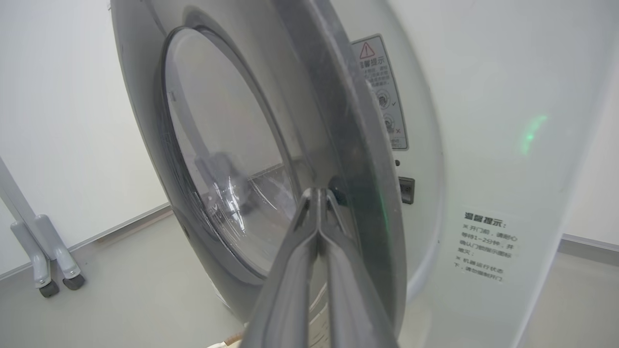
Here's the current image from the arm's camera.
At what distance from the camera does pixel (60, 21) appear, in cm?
67.5cm
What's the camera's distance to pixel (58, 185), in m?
0.811m
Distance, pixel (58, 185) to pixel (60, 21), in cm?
54.2cm
